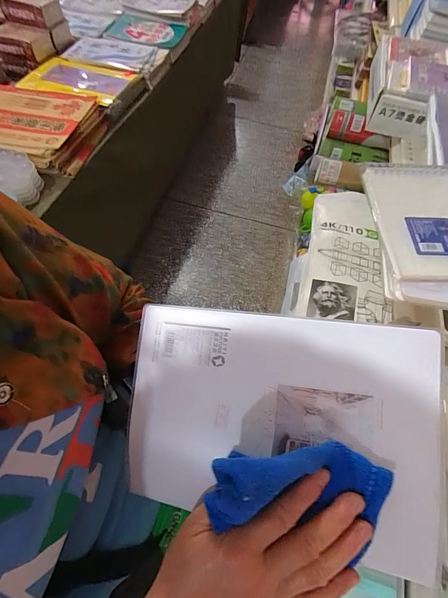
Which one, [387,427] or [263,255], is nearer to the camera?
[387,427]

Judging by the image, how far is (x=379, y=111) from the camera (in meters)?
0.530

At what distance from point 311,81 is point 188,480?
258.2 centimetres

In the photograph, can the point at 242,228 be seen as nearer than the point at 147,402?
No

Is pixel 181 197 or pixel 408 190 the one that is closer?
pixel 408 190

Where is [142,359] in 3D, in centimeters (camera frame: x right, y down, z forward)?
(-7.8, 5.8, 29.2)

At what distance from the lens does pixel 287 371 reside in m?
0.265

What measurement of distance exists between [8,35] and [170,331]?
1.171 metres

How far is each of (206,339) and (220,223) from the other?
1.231 m

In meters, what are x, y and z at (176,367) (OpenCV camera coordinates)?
(-0.044, 0.064, 0.285)

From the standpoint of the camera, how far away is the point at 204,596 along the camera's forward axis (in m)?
0.211

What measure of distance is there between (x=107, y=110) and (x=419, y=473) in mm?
1035

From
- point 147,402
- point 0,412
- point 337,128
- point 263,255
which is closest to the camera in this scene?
point 0,412

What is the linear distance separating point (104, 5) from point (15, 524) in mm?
1665

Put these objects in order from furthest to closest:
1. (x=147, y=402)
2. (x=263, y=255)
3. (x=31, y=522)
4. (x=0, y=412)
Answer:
(x=263, y=255) > (x=147, y=402) > (x=31, y=522) > (x=0, y=412)

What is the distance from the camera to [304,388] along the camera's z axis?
0.259 meters

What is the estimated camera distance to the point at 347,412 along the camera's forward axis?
0.817 ft

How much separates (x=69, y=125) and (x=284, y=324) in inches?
33.04

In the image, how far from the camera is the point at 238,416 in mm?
267

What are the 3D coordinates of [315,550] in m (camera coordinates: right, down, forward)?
(0.062, 0.172, 0.207)

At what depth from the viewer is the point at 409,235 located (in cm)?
30.7

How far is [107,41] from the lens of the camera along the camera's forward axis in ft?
3.535

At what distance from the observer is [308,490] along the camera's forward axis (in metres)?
0.222
